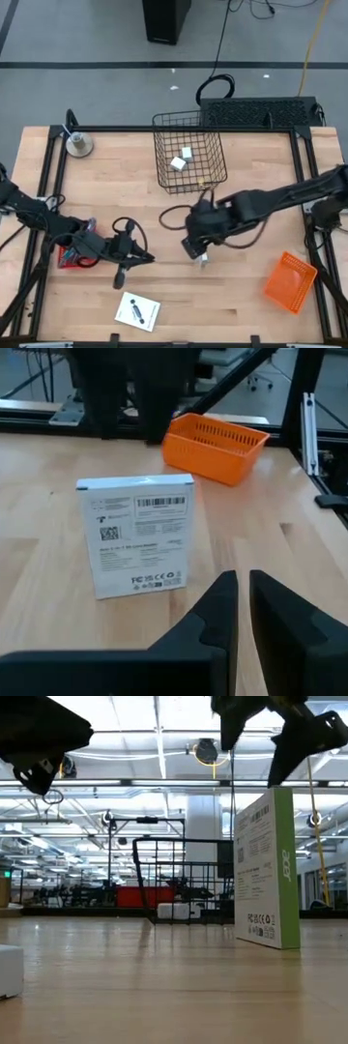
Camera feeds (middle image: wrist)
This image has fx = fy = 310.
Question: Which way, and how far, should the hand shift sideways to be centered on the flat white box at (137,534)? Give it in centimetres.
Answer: 7.1 cm to the left

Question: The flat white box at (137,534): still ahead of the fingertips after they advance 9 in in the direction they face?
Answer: no

